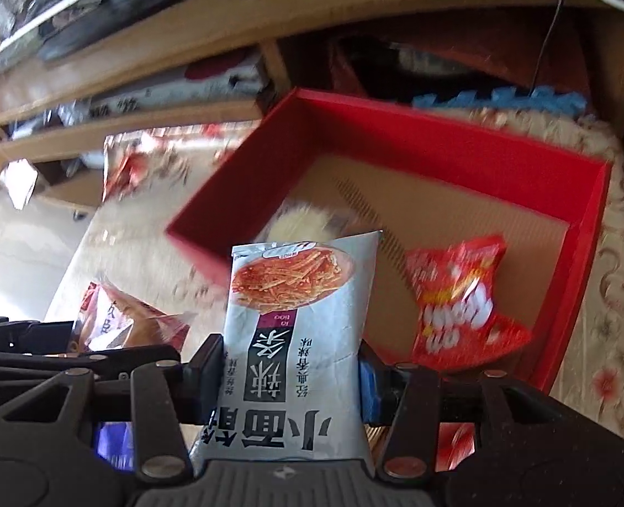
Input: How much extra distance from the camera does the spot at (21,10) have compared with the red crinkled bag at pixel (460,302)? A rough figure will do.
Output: Around 13 inches, I think.
